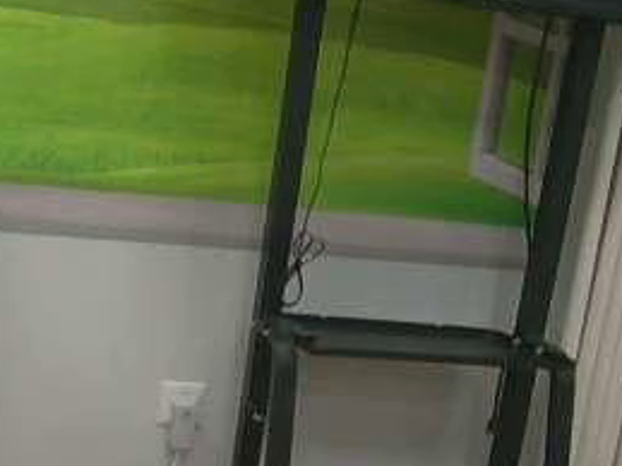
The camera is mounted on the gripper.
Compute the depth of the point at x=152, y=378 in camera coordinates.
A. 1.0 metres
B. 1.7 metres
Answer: B.
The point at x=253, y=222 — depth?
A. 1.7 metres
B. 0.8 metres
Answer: A.
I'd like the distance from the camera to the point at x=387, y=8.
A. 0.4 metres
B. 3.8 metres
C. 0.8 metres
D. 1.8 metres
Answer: D.
